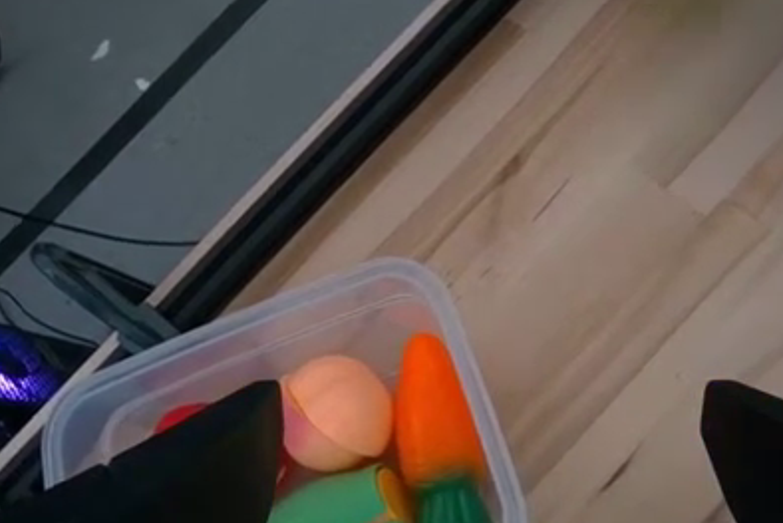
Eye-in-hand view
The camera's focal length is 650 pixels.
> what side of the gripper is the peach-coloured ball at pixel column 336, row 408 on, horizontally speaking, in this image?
left
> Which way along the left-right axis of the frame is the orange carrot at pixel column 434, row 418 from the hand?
left
